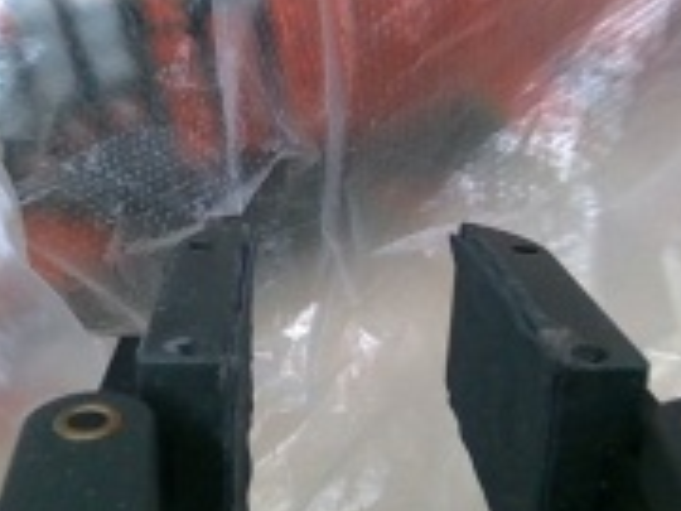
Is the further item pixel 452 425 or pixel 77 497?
pixel 452 425

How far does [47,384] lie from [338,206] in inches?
2.97

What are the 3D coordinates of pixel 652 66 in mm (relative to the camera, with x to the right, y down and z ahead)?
(77, -47, 209)

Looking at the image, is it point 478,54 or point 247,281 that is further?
point 478,54

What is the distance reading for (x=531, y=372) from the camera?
0.258 feet

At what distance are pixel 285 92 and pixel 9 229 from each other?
7.0 cm

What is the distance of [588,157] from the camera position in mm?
201

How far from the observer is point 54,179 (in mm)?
182

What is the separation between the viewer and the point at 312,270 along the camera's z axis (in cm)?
18.5

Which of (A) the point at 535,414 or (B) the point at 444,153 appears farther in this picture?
(B) the point at 444,153

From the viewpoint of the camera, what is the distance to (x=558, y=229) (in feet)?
0.64

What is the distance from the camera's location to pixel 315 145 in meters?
0.19

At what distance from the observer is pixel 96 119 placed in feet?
0.61

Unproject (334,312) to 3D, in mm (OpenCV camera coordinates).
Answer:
(-2, 12, 182)

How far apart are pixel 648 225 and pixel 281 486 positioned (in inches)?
4.02

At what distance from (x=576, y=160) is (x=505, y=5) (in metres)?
0.04

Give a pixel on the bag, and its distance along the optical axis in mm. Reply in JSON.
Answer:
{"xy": [380, 20], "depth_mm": 196}

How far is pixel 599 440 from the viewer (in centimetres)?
7.5
